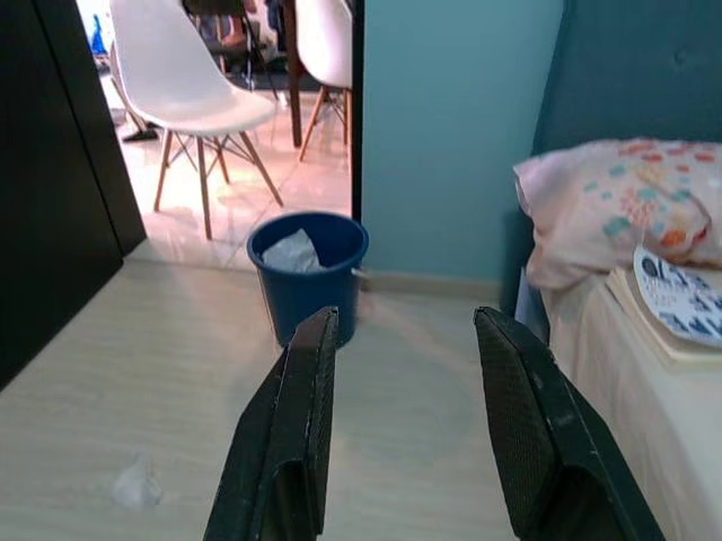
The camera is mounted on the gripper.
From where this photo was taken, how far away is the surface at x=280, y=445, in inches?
Roughly 2.6 in from the viewpoint.
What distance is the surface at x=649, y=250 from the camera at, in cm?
72.1 cm.
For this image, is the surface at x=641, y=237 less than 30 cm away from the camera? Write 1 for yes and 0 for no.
0
